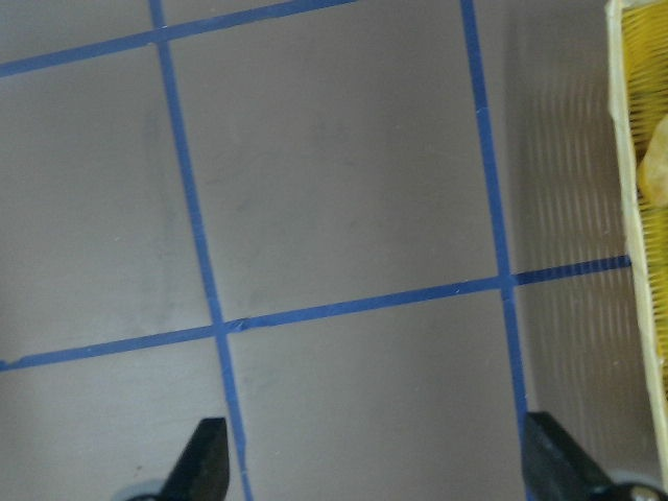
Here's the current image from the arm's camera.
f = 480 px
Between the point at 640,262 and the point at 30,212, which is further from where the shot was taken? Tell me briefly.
Probably the point at 30,212.
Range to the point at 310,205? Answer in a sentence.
The point at 310,205 sits about 15.2 inches away.
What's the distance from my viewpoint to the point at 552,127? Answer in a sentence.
The camera is 14.6 inches from the point at 552,127.
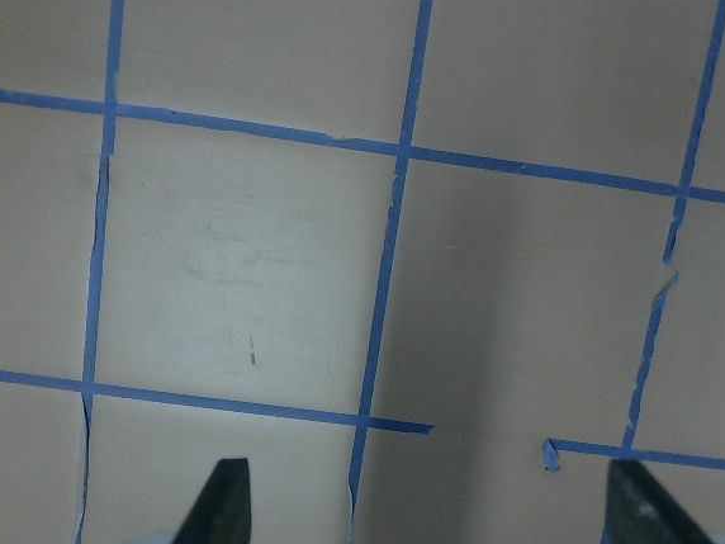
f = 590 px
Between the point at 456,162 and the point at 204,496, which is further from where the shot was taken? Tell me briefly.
Probably the point at 456,162.
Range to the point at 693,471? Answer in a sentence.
The point at 693,471 sits about 21.1 inches away.
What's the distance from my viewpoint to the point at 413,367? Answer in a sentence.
The camera is 20.3 inches from the point at 413,367.
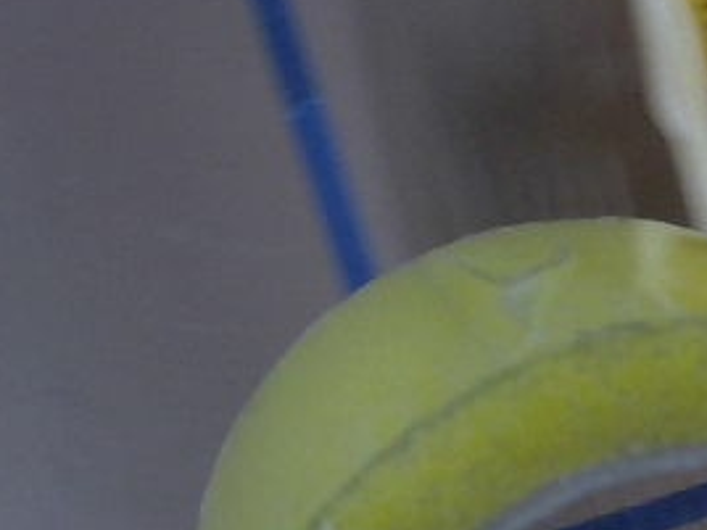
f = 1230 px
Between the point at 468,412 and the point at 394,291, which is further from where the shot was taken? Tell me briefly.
Probably the point at 394,291.
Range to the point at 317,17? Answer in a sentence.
The point at 317,17 sits about 12.6 inches away.
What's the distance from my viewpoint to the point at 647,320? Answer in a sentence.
The camera is 5.1 inches from the point at 647,320.
